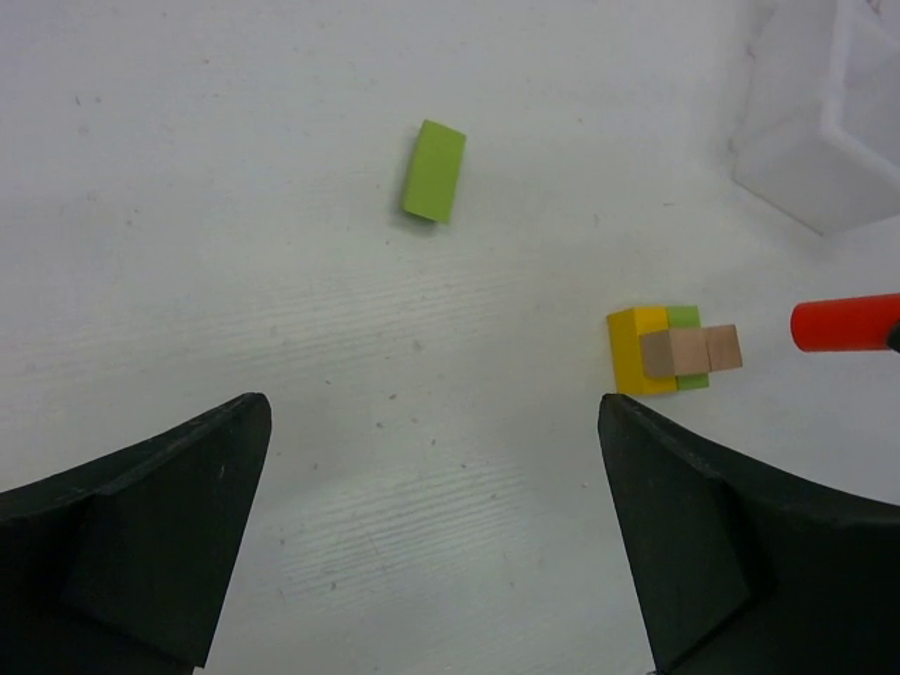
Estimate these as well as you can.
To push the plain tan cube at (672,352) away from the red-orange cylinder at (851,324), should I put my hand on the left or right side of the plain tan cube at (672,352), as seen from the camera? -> right
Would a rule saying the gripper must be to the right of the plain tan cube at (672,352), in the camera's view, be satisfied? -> no
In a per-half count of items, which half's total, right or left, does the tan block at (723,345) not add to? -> left
